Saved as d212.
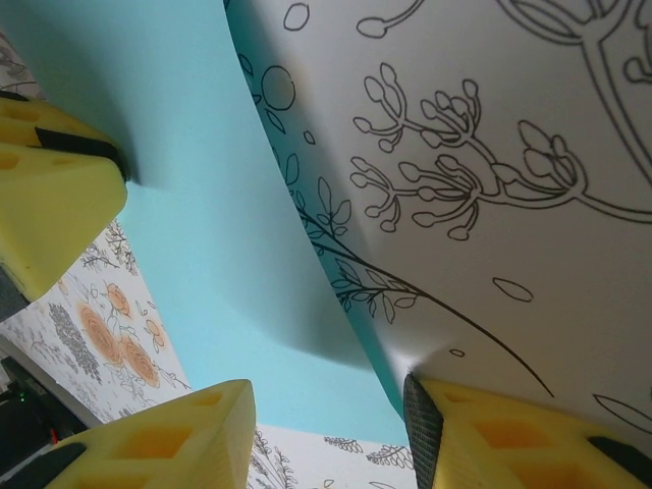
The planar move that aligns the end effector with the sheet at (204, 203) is 1.4 inches to the left and 1.4 inches up.
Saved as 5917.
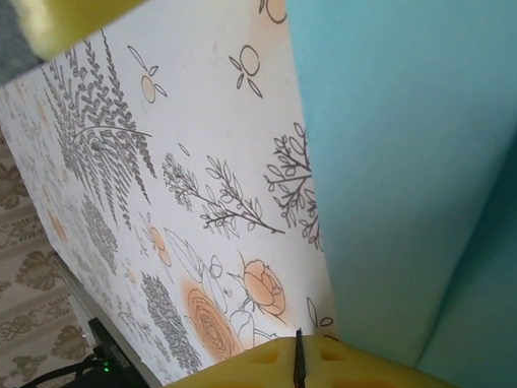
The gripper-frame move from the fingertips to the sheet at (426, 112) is 0.6 inches to the right, 2.4 inches up and 0.7 inches back.
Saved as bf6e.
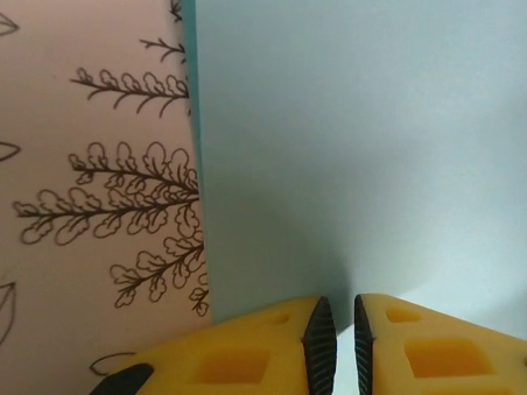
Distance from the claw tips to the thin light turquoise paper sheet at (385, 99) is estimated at 1.8 inches.
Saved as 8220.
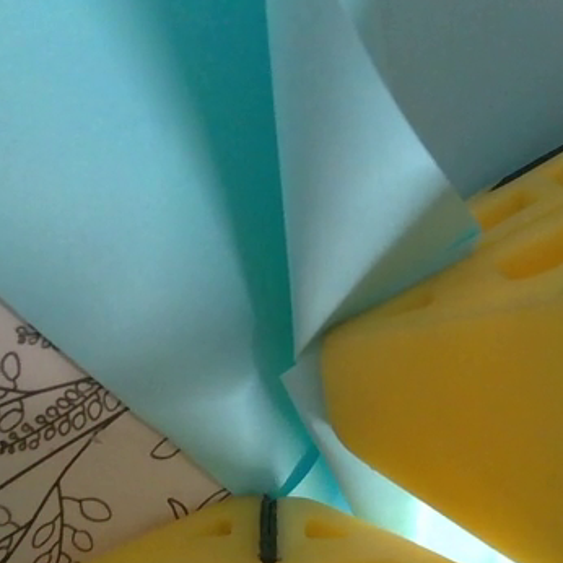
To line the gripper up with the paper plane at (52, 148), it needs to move 0.9 inches to the left.
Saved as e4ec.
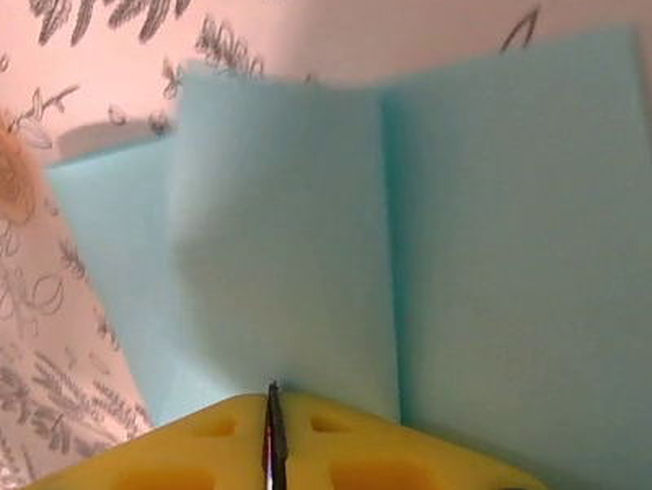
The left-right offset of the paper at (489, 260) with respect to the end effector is 0.9 inches to the right.
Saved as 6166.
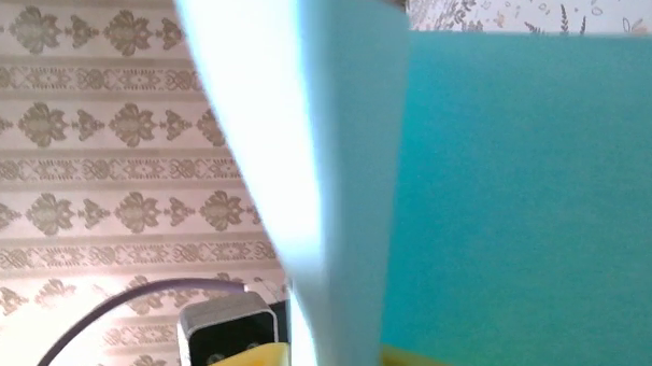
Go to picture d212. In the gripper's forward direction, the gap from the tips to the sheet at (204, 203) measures 1.4 inches.
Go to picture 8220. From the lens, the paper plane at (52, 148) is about 2.6 inches away.
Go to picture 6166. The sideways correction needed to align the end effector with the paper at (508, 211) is 2.5 inches to the right.
